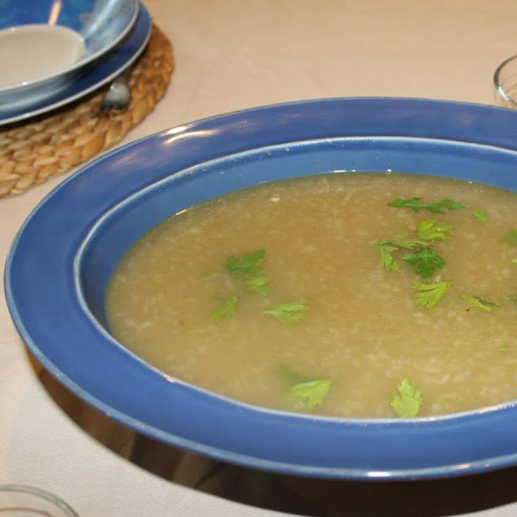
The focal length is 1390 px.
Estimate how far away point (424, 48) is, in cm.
96.9
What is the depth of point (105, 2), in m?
0.95
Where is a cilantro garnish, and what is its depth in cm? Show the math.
Location: (426, 206)
Edge pixels: (388, 203), (466, 207)
Apparent span = √((466 - 388)² + (207 - 203)²) = 78 px
Actual span ≈ 4.3 cm
Distance = focal length × actual span / apparent span = 1390 × 4.3 / 78 = 76.6 cm
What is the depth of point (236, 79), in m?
0.95
